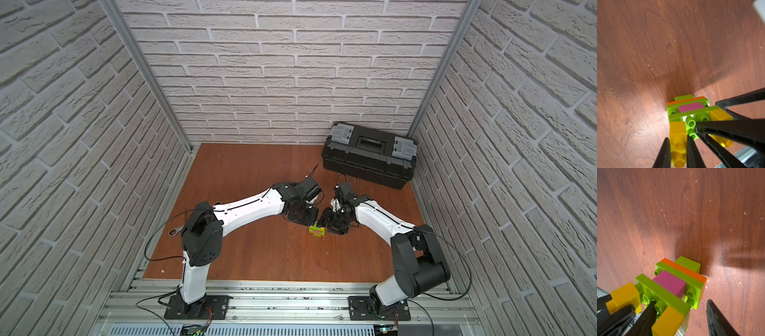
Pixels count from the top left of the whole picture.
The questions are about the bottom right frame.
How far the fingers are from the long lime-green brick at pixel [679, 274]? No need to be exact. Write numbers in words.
One inch
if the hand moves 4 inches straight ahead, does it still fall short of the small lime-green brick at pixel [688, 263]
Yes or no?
No
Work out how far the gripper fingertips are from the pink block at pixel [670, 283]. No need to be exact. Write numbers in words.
One inch
